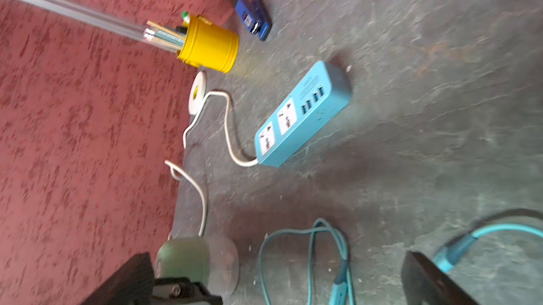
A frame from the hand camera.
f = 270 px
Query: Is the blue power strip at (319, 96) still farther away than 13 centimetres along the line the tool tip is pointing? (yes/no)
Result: yes
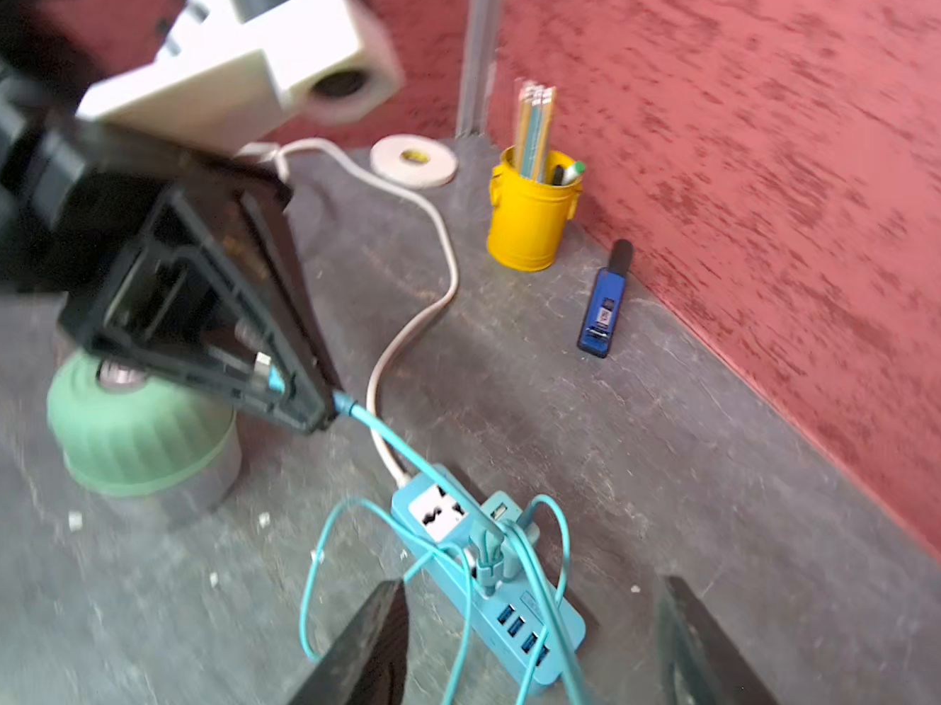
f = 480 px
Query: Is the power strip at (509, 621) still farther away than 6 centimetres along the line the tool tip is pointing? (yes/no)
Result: yes
